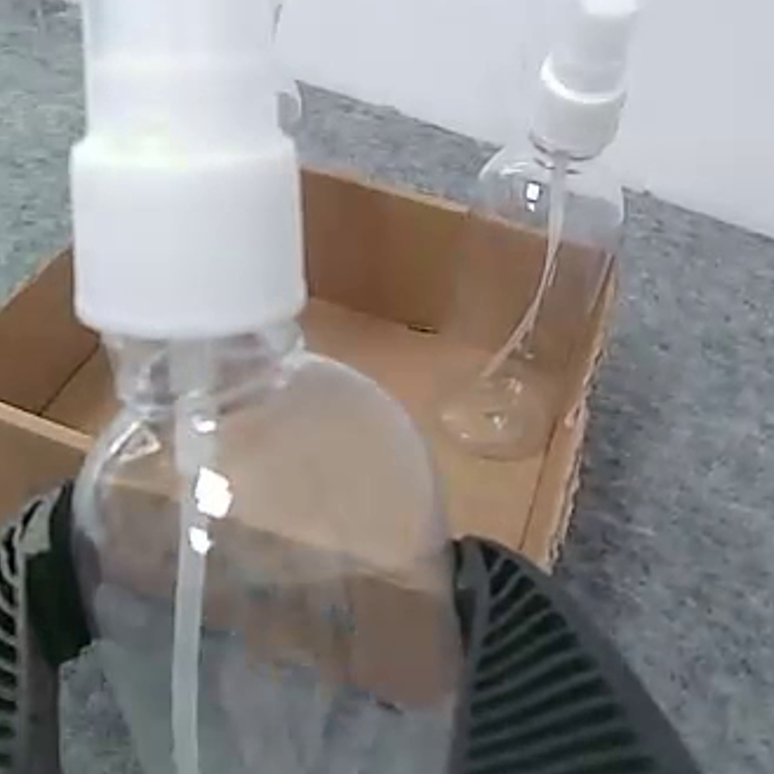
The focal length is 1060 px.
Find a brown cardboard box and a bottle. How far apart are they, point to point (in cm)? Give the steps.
Brown cardboard box: at (50, 358), depth ≈ 32.2 cm
Bottle: at (542, 241), depth ≈ 29.4 cm
Gap across the image ≈ 14.7 cm
Depth gap = 32.2 − 29.4 = 2.8 cm
Total distance = √(gap across the image² + depth gap²) = √(14.7² + 2.8²) = 15.0 cm
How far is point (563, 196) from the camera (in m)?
0.28
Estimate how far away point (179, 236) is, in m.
0.10
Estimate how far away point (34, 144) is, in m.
0.46
